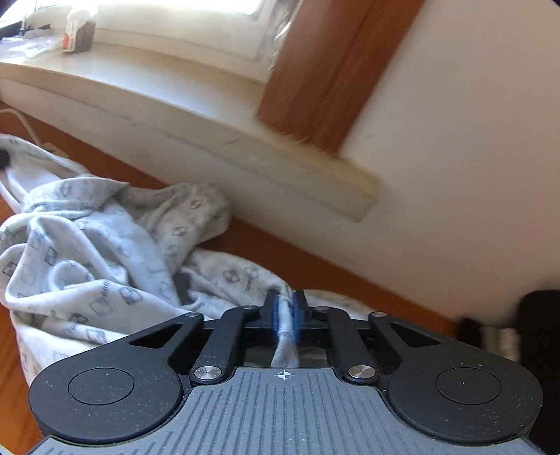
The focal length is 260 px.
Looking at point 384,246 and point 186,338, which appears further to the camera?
point 384,246

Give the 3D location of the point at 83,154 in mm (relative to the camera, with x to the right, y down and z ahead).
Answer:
(-215, -92, 206)

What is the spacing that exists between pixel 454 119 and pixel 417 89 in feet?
0.128

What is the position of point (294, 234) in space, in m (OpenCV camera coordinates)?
(0.007, -0.007, 0.243)

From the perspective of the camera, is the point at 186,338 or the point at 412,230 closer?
the point at 186,338

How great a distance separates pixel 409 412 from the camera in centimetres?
4.2

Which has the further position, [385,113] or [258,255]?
[258,255]

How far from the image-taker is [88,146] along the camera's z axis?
0.706ft

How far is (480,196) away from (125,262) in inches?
11.63

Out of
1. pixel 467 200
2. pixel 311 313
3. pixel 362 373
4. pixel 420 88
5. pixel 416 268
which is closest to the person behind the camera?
pixel 362 373

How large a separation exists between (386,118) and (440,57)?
7.1 centimetres

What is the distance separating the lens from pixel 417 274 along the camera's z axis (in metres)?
0.247

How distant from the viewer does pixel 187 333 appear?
73 mm

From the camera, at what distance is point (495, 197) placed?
188 millimetres

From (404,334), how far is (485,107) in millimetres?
196

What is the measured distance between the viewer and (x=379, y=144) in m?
0.189

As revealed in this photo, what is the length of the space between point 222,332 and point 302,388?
0.033 meters

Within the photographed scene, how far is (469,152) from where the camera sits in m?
0.173

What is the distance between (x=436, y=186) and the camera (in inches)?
7.79

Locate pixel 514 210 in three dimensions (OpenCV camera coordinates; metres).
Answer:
(0.224, -0.031, 0.188)

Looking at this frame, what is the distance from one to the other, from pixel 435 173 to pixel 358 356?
18.8 centimetres

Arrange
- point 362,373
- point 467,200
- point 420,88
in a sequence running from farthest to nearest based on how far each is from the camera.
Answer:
point 467,200 > point 420,88 > point 362,373

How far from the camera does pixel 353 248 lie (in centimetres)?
24.3
